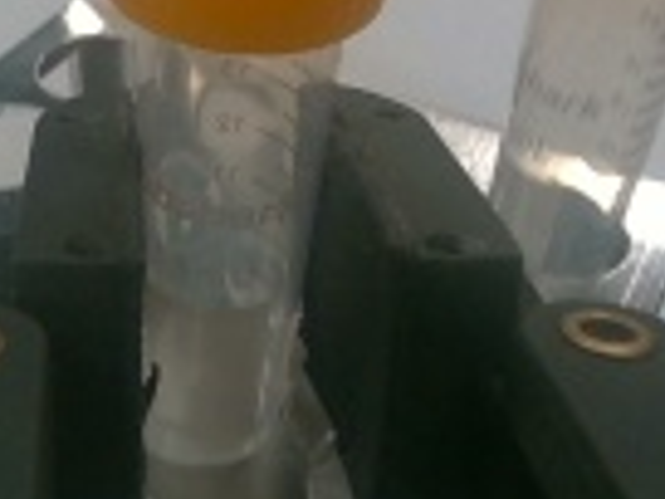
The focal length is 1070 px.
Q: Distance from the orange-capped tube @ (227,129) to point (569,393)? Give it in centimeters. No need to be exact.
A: 3 centimetres.
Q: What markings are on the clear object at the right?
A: It has printed lettering and short graduation lines.
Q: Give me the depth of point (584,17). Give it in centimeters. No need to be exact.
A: 11 centimetres.
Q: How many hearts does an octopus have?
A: An octopus has three hearts.
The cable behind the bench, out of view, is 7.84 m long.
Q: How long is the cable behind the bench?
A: The cable is 7.84 m long.
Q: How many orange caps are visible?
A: One
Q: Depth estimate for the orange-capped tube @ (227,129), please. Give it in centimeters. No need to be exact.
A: 7 centimetres.
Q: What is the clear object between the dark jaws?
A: A plastic tube
